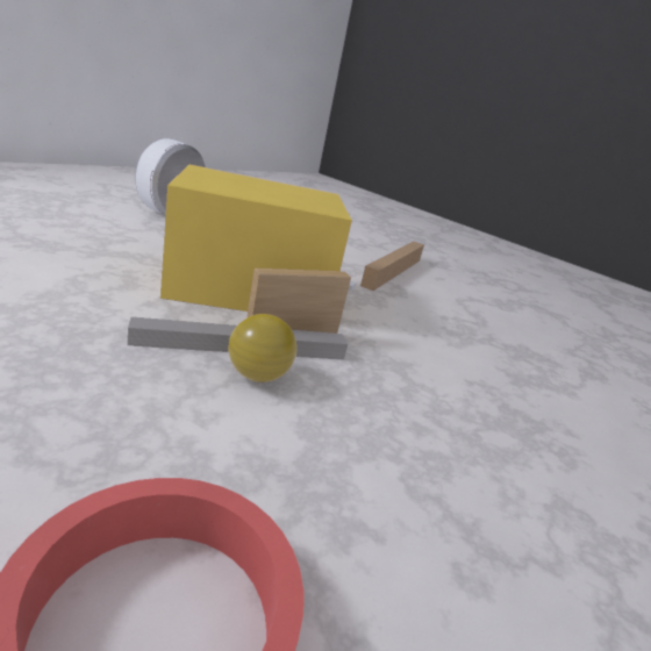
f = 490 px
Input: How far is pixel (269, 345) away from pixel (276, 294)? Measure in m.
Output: 0.066 meters.
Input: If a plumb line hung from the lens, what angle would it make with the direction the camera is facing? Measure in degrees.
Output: 65 deg.
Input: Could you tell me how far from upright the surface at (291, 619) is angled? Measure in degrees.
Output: 90 deg.
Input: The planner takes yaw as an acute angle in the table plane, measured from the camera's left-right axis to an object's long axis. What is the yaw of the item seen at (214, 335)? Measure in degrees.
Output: 13 deg.
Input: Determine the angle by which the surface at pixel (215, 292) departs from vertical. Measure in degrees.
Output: 0 deg.
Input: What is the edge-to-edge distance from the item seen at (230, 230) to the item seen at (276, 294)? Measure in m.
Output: 0.015 meters.
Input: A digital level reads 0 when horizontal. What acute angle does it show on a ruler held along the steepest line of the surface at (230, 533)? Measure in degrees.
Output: 90 deg.
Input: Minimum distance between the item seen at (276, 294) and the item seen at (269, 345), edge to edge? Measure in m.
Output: 0.023 meters.
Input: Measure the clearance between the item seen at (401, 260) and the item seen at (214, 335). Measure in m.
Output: 0.145 meters.
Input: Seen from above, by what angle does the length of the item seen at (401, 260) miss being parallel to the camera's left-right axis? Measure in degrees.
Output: 62 deg.
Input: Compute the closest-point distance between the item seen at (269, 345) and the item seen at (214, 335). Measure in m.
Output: 0.008 meters.
